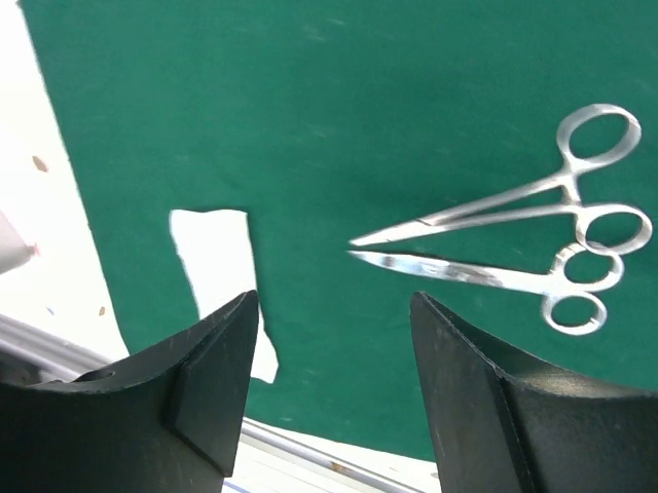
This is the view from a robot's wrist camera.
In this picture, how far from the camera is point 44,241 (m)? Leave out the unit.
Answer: 0.322
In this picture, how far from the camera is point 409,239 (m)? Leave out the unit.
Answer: 0.221
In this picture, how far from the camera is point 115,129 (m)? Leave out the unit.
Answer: 0.254
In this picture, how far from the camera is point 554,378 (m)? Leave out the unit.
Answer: 0.071
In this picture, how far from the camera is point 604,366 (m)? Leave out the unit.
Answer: 0.216
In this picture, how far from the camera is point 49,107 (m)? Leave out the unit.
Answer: 0.265
